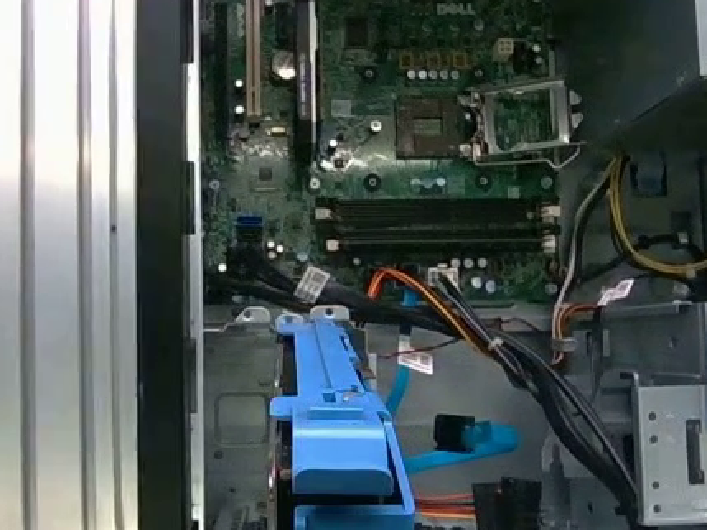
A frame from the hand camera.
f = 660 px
> the depth at the disk at (341, 506)? Reply in plain English.
About 108 millimetres.
> Estimate, in the real 3D scene, the distance from the spot at pixel (493, 379) to the disk at (341, 506). Reply in plain English.
They're about 352 millimetres apart.
> In terms of distance from the camera, does the spot at pixel (381, 201) exceed the spot at pixel (183, 315)?
yes
> Report the depth value at the spot at pixel (615, 300). Reply in plain English.
376 millimetres.
> Seen from the camera, which is farther off, the spot at pixel (183, 265) or the spot at pixel (493, 379)? Reply in plain English.
I think the spot at pixel (493, 379).
> From where this photo was taken, how far away is the spot at pixel (88, 270)? Reply in plain English.
Roughly 432 millimetres from the viewpoint.
> how far apart the spot at pixel (381, 201) and the spot at pixel (183, 315)
Reply in plain English.
It comes to 200 millimetres.
